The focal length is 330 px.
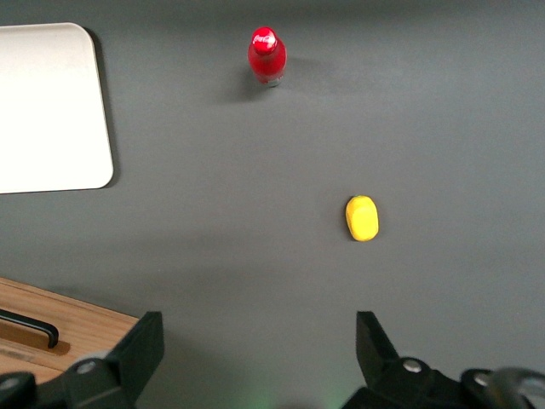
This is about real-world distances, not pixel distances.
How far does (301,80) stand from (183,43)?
0.198 m

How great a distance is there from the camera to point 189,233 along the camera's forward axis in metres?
0.596

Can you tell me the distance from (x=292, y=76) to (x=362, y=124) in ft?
0.467

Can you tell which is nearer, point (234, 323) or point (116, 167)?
point (116, 167)

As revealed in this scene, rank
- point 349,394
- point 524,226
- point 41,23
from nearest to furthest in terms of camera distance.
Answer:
point 41,23
point 524,226
point 349,394

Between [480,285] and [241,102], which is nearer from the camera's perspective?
[241,102]

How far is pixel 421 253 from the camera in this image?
609 mm

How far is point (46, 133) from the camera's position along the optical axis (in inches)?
21.74

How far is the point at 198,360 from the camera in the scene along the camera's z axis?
654mm

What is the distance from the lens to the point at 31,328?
1.699 ft

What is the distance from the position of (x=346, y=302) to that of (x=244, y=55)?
1.570 feet

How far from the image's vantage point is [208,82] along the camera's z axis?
538mm

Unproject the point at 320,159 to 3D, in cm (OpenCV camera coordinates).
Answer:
(7.6, -7.8, 56.8)

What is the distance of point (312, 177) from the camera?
0.575 metres

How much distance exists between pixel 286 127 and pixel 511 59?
0.386 metres

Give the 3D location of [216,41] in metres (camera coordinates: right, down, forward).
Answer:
(-0.096, -0.263, 0.524)

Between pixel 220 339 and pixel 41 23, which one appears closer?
pixel 41 23

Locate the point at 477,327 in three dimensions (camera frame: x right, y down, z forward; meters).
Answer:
(0.399, 0.244, 0.645)

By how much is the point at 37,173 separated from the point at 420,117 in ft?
2.192

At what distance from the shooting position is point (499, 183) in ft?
1.907

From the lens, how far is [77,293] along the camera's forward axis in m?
0.620

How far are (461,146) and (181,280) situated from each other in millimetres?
557

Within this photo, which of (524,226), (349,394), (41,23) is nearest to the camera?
(41,23)
